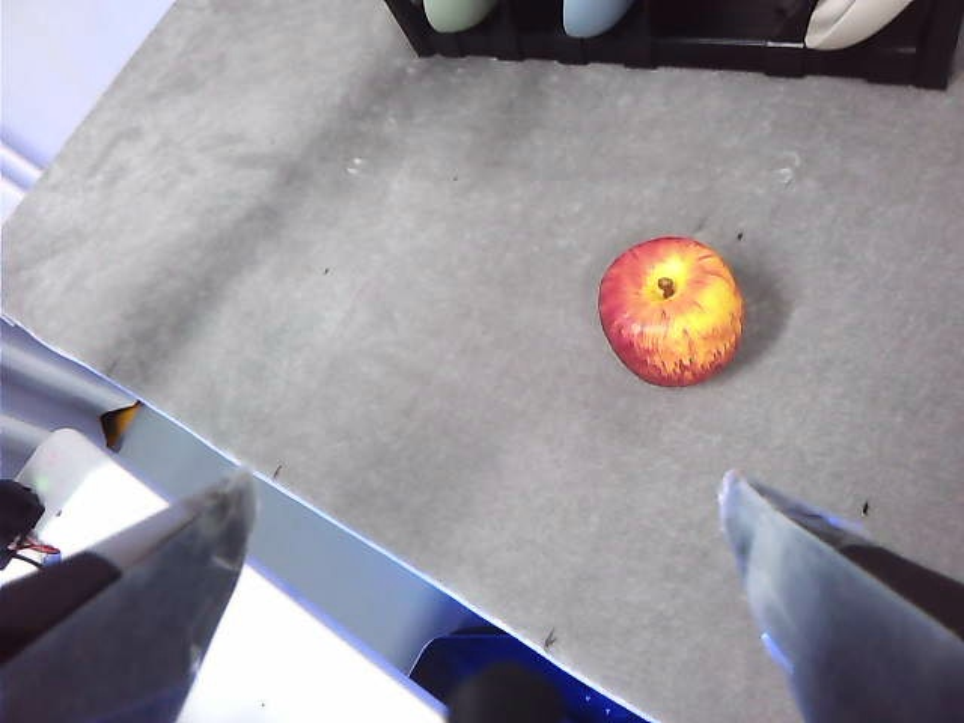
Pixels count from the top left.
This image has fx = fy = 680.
depth reading for the apple (centimeters): 32.3
the apple width, estimated (centimeters): 6.7
